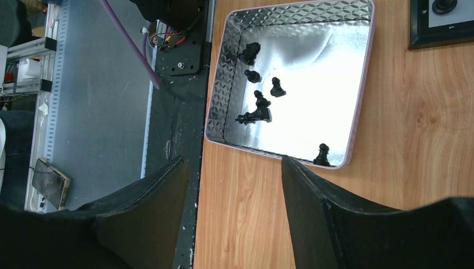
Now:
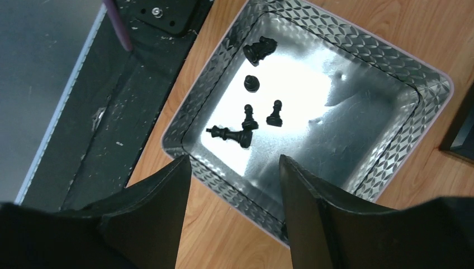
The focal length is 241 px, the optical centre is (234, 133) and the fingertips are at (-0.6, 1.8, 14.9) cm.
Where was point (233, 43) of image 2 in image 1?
[230, 57]
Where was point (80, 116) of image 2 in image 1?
[157, 153]
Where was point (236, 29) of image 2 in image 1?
[227, 47]
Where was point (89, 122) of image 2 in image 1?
[163, 154]
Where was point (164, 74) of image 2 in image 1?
[198, 100]
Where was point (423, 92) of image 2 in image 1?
[369, 16]
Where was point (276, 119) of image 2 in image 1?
[278, 91]
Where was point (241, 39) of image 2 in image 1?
[235, 53]
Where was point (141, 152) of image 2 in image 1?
[201, 159]
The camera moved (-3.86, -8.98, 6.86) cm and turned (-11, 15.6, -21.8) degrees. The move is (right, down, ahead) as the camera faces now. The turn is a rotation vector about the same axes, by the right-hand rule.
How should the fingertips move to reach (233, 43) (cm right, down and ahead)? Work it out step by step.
Same point in image 1: (230, 57)
Lens distortion: small
Without the rotation = (230, 57) rotated by (11, -15.6, 21.8) degrees = (203, -8)
Shift in y = -8 - 43 = -51 px
Pixels from centre = -8 - 133 = -141 px
Depth = (focal length * move down - pixels from centre * move ahead) / shift = (241 * (-8.98) - (-141) * 6.86) / (-51) = (-2164.18 - (-967.26)) / (-51) = -1196.92 / (-51) = 23.5 cm
Right of the camera = (x - centre x) * depth / focal length = (233 - 234) * 23.5 / 241 = -0.1 cm
Down from the camera = (y - centre y) * depth / focal length = (43 - 133) * 23.5 / 241 = -8.8 cm
From the fingertips = (right, down, depth) - fingertips = (-0.1, -8.8, 23.5) - (-0.6, 1.8, 14.9) = (0.5, -10.6, 8.6) cm
Between the fingers? no
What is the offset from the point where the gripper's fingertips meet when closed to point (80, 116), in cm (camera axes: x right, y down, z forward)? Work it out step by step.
Same point in image 1: (157, 153)
Lens distortion: small
Without the rotation = (157, 153) rotated by (11, -15.6, 21.8) degrees = (82, 58)
Shift in y = 58 - 116 = -58 px
Pixels from centre = 58 - 133 = -75 px
Depth = (focal length * move down - pixels from centre * move ahead) / shift = (241 * (-8.98) - (-75) * 6.86) / (-58) = (-2164.18 - (-514.5)) / (-58) = -1649.68 / (-58) = 28.4 cm
Right of the camera ≈ -18.4 cm
Down from the camera ≈ -1.9 cm
From the fingertips = (right, down, depth) - fingertips = (-18.4, -1.9, 28.4) - (-0.6, 1.8, 14.9) = (-17.8, -3.7, 13.5) cm
Between the fingers? no
